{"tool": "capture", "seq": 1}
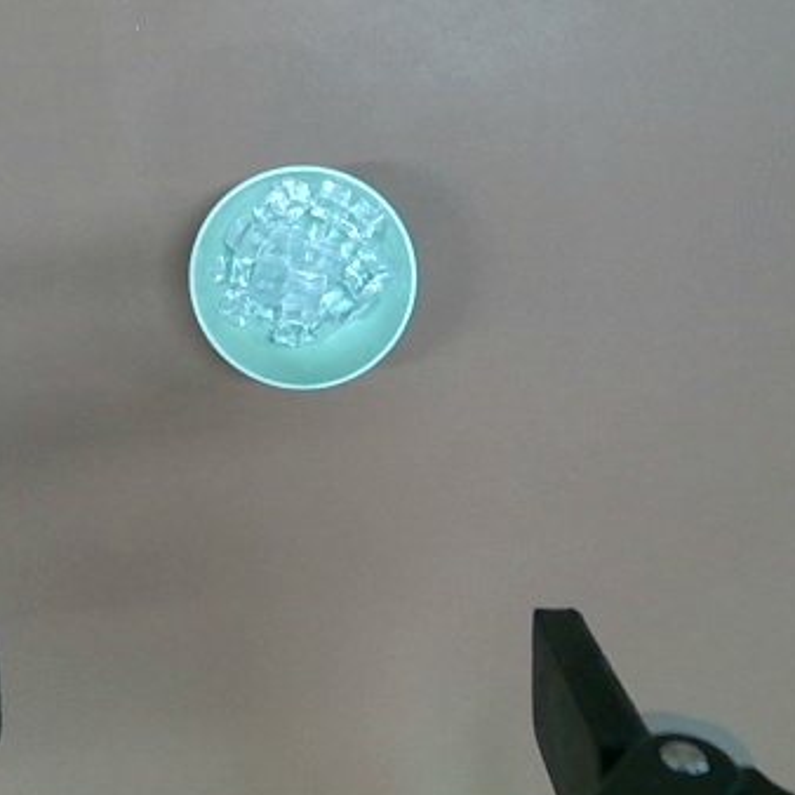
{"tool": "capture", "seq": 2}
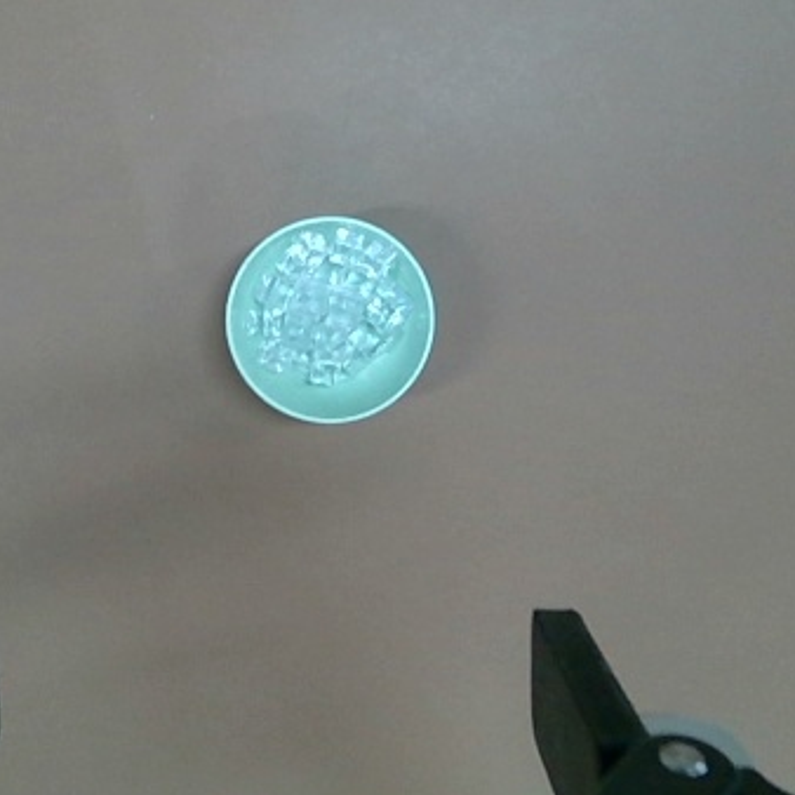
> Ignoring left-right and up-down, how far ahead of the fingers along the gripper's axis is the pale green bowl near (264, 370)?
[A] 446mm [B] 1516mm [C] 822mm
[A]
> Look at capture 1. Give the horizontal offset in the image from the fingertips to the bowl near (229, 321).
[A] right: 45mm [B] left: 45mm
[B]
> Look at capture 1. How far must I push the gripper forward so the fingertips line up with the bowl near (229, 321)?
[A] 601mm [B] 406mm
[B]
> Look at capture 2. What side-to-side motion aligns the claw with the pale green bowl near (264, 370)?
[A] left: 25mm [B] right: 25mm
[A]
